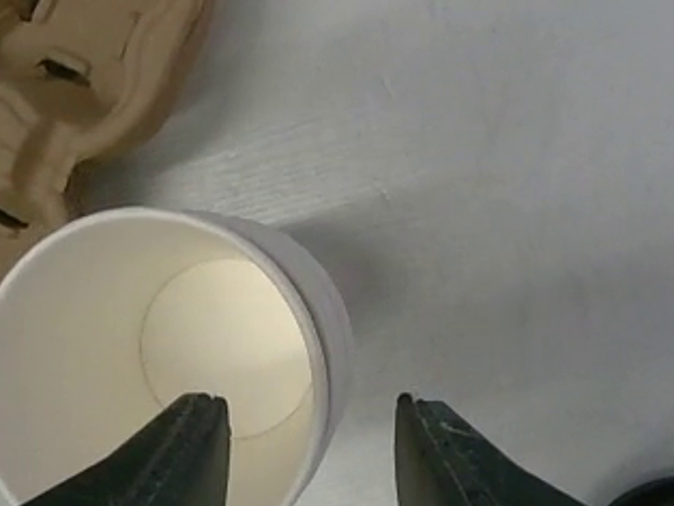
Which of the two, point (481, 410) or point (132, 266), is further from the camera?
point (481, 410)

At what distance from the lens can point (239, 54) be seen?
0.35 metres

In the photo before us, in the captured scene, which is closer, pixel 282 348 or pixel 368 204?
pixel 282 348

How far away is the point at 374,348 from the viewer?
347mm

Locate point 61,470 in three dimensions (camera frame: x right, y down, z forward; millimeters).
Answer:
(-72, 57, 216)

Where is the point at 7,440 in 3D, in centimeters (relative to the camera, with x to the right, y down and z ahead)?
(-8.2, 4.7, 20.7)

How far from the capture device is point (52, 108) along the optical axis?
0.996 feet

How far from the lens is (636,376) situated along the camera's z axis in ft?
1.11

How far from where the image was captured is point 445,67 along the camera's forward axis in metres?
0.34

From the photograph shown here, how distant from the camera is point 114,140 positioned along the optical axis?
0.964ft

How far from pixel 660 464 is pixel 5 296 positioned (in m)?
0.26

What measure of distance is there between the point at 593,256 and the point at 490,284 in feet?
0.14

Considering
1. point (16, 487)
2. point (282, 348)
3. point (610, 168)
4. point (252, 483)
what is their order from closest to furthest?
point (16, 487), point (252, 483), point (282, 348), point (610, 168)

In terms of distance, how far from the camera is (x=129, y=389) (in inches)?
10.07

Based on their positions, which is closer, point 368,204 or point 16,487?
point 16,487

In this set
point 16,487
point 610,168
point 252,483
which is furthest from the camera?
point 610,168

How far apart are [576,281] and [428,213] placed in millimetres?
65

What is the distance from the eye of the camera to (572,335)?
0.34 metres

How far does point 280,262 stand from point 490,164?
0.524ft

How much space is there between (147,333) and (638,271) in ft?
0.63

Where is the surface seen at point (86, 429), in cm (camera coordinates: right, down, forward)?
(-6.9, 4.9, 23.0)

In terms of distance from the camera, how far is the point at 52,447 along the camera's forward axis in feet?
0.71

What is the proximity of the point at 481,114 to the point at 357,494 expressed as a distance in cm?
16.4
